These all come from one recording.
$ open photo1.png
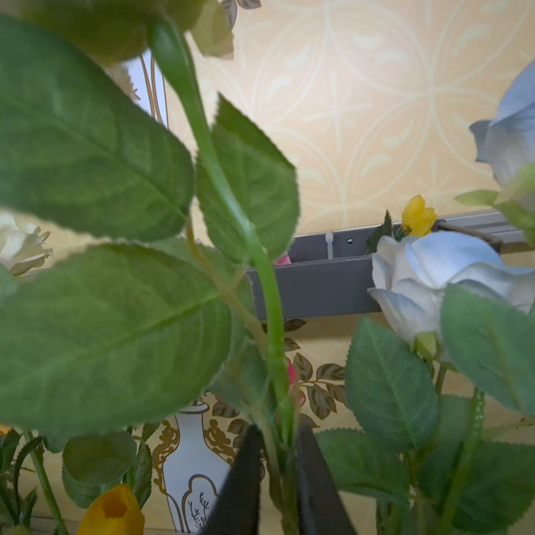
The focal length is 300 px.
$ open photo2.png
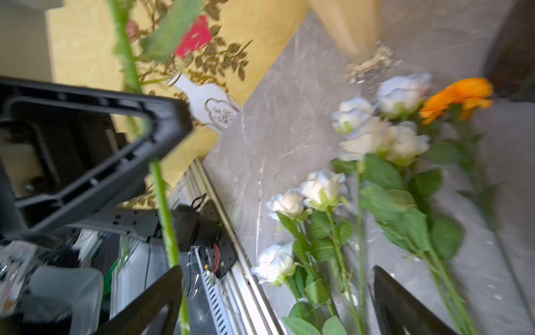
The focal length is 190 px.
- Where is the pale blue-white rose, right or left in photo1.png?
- right
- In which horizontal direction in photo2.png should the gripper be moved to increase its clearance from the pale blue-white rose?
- left
